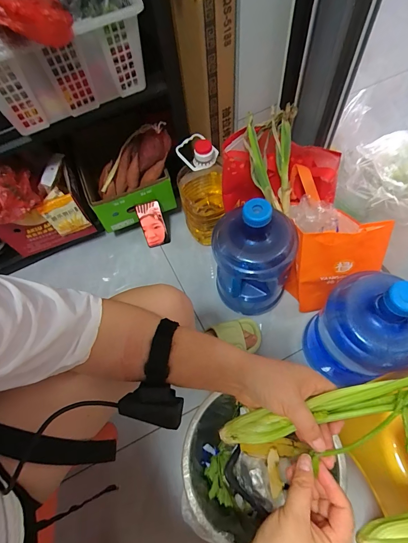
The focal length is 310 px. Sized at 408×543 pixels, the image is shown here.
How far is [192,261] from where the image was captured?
1.062 metres

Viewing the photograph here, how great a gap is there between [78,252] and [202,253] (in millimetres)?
447

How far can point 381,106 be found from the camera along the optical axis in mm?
1284

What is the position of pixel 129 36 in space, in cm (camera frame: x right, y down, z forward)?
(-15.1, -48.0, 62.9)

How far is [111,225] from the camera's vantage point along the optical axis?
99.7 centimetres

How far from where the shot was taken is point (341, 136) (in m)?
1.137

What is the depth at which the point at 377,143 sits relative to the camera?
3.677 feet

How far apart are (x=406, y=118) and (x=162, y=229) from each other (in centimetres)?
111.8

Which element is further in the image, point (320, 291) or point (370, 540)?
point (320, 291)

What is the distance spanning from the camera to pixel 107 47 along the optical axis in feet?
2.072

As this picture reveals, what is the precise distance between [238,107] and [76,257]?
72.0cm

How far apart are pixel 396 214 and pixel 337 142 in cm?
37.8

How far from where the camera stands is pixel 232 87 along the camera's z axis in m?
0.791

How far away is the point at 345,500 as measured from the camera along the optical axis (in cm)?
29.2

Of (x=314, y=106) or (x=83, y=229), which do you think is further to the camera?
(x=83, y=229)

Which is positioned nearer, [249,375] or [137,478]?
[249,375]

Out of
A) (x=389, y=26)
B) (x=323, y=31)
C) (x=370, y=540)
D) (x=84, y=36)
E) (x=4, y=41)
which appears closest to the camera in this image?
(x=370, y=540)

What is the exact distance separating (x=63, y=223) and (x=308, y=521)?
0.904 m

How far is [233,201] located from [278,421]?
2.016ft

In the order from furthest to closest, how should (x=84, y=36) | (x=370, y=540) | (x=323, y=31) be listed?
(x=323, y=31) > (x=84, y=36) > (x=370, y=540)

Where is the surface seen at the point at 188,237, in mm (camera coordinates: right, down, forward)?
(-53, -119, 1079)

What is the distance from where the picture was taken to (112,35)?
2.021ft

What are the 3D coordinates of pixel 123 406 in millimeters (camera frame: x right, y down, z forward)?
(-91, 154, 349)
